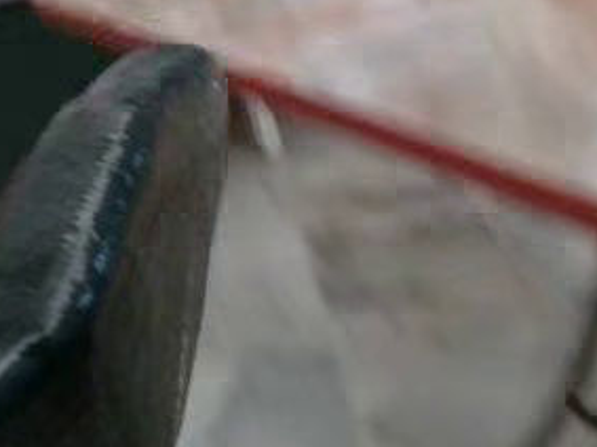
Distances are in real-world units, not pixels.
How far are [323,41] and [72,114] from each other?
367 millimetres

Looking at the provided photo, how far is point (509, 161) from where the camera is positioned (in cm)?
30.7

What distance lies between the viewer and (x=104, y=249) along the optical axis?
0.204ft

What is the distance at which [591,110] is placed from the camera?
32.0cm

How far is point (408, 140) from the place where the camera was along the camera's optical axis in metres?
0.341

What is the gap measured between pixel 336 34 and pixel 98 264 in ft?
1.272

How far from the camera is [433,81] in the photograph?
371mm

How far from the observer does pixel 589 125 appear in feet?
1.026

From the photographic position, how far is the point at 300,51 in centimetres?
42.7

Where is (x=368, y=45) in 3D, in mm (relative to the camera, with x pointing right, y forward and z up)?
(35, 416, 89)

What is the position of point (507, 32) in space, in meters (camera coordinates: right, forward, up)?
(0.099, 0.392, 0.091)

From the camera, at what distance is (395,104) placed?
0.361m

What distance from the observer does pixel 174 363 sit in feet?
0.257

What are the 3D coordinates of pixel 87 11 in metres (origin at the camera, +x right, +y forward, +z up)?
(-0.138, 0.559, 0.141)

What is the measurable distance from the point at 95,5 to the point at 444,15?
257 mm
